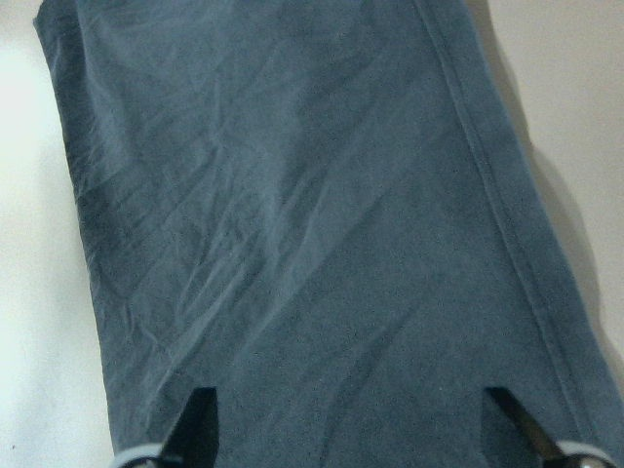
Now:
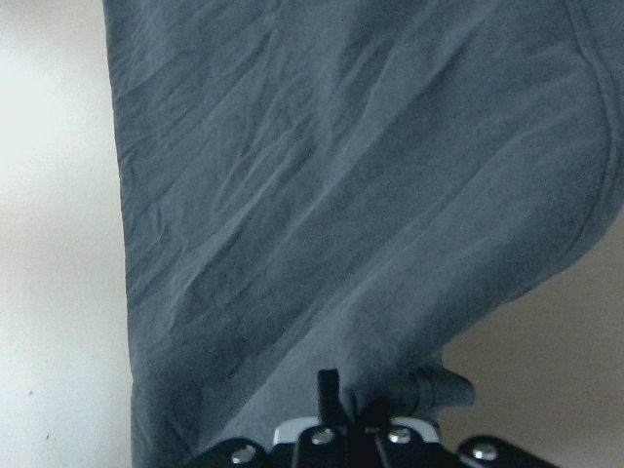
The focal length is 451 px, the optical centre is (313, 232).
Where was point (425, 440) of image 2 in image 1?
out of view
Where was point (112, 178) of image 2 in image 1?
[77, 265]
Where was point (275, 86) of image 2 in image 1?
[225, 201]
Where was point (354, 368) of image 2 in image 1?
out of view
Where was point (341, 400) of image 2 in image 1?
out of view
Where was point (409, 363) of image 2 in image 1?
out of view
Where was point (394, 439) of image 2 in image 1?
out of view
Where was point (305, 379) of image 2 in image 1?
out of view
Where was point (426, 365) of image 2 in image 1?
out of view
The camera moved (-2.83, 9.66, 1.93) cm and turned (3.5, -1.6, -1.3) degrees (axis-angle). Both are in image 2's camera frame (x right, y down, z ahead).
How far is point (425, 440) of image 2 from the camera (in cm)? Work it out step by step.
In image 1: out of view, so can't triangulate
Depth by eye ≈ 14.0 cm
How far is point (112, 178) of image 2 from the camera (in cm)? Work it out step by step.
In image 1: (77, 265)
Lens distortion: small
With the camera's turn undone = (77, 265) rotated by (-3.5, 1.6, 1.3) degrees = (90, 287)
Parallax in y = 287 - 178 = 109 px
Pixels from centre = 287 - 232 = 55 px
Depth = (focal length * move down - pixels from centre * move ahead) / parallax = (451 * 9.66 - 55 * 1.93) / 109 = (4356.66 - 106.15) / 109 = 4250.51 / 109 = 39.0 cm
